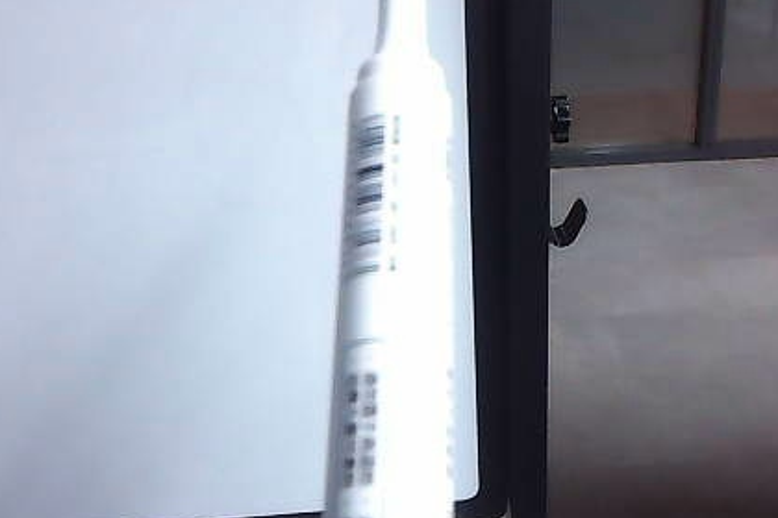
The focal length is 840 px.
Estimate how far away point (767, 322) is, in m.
2.062
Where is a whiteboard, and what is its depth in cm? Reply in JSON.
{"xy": [125, 32], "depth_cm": 36.5}
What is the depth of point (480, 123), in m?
0.389
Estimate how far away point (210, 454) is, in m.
0.461
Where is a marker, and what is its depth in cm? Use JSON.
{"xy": [389, 470], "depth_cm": 9.4}
